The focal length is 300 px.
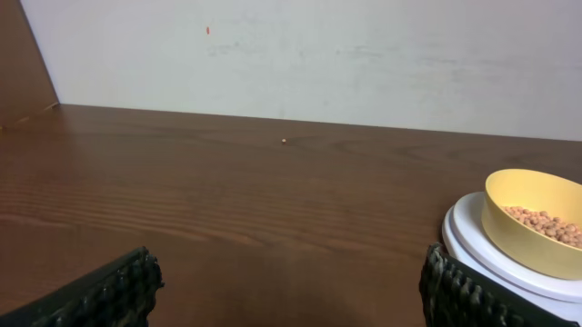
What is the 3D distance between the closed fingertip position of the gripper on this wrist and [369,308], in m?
0.20

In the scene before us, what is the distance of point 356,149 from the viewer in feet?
1.69

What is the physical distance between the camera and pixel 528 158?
20.49 inches

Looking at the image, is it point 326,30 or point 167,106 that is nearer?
point 326,30

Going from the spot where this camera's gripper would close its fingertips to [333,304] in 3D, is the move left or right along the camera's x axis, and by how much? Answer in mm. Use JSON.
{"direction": "right", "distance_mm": 36}

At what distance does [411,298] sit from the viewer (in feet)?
0.89

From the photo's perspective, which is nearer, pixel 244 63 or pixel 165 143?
pixel 165 143

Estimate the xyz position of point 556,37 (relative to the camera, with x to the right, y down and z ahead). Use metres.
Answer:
(0.448, -0.216, 0.499)

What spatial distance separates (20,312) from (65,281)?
27.3cm

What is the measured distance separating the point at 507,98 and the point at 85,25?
2.664 feet

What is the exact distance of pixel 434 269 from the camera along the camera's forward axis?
0.308ft

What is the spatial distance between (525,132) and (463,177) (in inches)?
10.15

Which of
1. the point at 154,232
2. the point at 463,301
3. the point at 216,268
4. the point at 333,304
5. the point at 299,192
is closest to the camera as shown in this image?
the point at 463,301

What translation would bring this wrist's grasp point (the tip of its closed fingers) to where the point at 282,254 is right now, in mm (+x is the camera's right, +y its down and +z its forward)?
(-11, 61, 213)

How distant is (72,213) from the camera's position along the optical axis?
347mm

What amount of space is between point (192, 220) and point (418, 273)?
25.4cm

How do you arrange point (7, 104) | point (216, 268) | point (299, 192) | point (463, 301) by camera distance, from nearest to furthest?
point (463, 301), point (216, 268), point (299, 192), point (7, 104)

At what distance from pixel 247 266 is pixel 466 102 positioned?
517 mm

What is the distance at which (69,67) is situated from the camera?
59.6 centimetres

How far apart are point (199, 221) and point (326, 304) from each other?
17.2 centimetres

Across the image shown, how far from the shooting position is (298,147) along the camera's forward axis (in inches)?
20.18

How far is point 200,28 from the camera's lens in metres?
0.54

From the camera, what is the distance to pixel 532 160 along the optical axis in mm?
515

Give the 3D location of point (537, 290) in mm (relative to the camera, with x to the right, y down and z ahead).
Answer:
(208, 107, 248)

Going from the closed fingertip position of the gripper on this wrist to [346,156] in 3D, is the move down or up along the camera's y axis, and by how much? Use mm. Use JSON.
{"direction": "up", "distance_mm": 46}

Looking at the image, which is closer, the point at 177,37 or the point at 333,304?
the point at 333,304

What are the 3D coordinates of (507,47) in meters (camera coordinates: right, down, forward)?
(0.376, -0.205, 0.512)
